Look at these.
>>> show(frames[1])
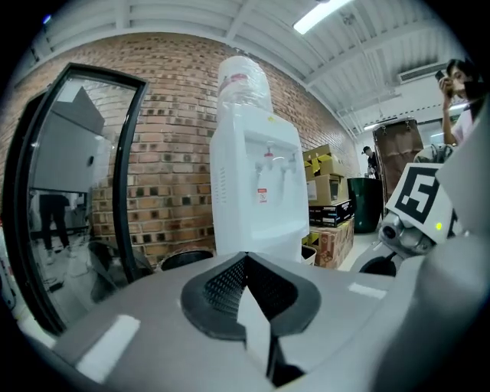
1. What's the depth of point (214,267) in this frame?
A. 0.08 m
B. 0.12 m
A
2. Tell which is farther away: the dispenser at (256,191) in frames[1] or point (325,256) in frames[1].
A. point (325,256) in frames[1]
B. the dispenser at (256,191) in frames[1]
A
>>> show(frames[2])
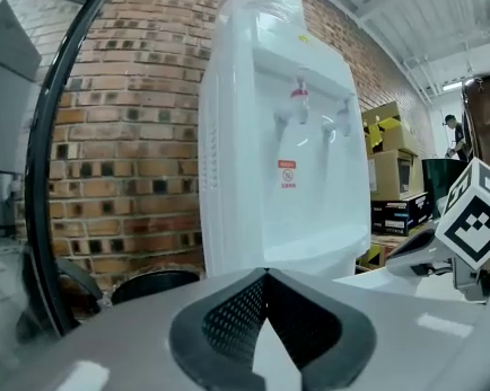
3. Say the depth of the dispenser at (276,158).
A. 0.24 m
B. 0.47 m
A
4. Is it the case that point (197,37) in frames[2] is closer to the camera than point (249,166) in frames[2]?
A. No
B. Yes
A
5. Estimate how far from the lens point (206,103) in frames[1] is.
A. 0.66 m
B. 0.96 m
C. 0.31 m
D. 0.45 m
A
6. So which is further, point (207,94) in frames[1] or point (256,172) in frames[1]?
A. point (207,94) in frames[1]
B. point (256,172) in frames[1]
A
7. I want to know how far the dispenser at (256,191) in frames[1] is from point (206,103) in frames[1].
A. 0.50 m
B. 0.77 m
B
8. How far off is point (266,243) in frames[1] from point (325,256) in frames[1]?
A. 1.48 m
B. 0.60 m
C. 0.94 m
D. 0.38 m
B
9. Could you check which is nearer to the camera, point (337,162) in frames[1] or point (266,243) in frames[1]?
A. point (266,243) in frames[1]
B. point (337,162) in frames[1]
A
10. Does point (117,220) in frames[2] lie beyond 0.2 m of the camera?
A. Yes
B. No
A
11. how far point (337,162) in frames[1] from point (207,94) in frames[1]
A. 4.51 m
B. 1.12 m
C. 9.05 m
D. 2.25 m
B
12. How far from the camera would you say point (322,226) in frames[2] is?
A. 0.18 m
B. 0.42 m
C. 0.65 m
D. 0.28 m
D
